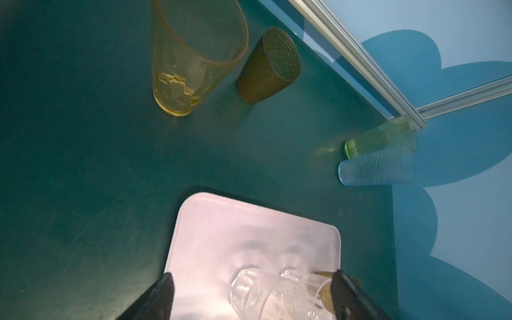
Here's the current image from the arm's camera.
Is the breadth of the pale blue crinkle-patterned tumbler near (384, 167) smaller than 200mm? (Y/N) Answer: Y
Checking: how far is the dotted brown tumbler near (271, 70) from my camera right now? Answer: 247mm
